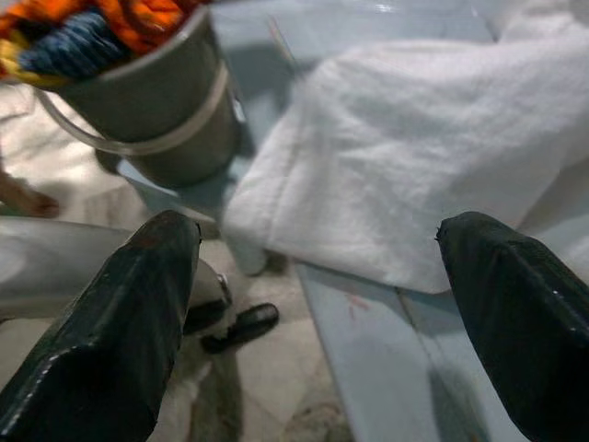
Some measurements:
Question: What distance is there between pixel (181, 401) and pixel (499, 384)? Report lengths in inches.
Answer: 35.4 in

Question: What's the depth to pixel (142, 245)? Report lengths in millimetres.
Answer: 76 mm

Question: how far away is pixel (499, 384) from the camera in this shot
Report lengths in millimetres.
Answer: 72 mm

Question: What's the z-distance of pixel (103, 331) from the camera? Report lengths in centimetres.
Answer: 5.8 cm

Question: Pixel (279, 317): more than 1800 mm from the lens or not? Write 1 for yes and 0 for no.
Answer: 0

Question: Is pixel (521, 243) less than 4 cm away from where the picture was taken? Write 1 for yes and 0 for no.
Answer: 0

